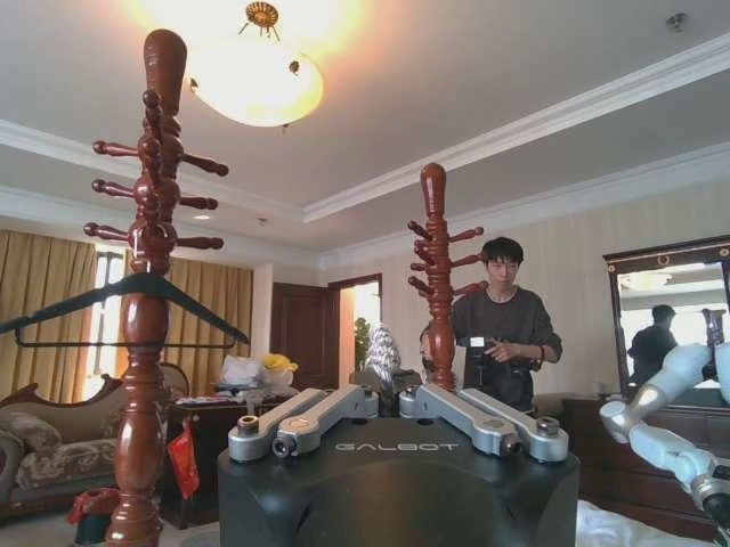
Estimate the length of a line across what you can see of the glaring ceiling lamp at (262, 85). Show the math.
Real size ≈ 44.5 cm
Opposite edges: (226, 40), (291, 121)
Size in pixels = √((291 - 226)² + (121 - 40)²) = 104 px
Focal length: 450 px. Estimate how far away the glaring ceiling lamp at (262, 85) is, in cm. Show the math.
Depth = focal length × real size / size in pixels = 450 × 44.5 / 104 = 192.5 cm
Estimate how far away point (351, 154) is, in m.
3.349
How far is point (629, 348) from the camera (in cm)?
308.9
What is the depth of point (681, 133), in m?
2.742
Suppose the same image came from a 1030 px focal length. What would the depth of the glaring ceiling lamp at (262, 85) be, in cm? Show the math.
Depth = focal length × real size / size in pixels = 1030 × 44.5 / 104 = 440.7 cm
